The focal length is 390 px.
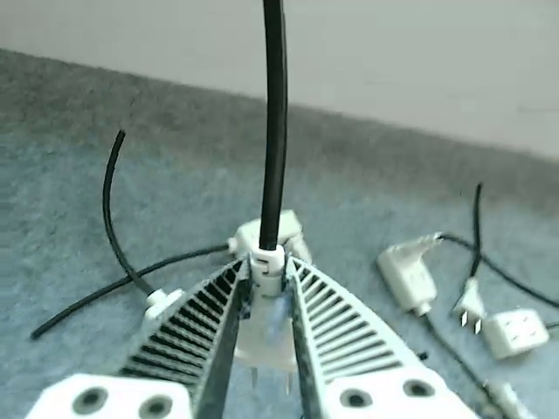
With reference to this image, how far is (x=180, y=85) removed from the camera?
403mm

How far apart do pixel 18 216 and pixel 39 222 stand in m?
0.014

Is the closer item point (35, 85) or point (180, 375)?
point (180, 375)

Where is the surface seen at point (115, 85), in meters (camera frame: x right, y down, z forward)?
(-0.155, -0.118, 0.375)

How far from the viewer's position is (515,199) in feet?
1.483

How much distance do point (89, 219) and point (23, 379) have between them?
0.362ft

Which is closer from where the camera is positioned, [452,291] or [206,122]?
[452,291]

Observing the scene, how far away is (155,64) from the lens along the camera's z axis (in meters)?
0.389

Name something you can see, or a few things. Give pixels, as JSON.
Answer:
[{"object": "white two-prong plug", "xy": [269, 335]}]

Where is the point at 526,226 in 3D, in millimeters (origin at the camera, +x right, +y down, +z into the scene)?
(266, 18, 428)

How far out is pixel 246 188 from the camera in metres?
0.345

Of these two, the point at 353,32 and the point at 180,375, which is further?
the point at 353,32

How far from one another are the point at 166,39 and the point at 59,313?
260 mm

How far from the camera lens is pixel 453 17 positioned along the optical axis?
377mm

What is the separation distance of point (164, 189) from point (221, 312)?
0.754ft

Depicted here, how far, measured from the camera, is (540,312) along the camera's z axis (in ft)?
1.178

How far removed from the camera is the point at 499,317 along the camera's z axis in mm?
319

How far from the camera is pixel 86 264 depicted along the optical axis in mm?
262
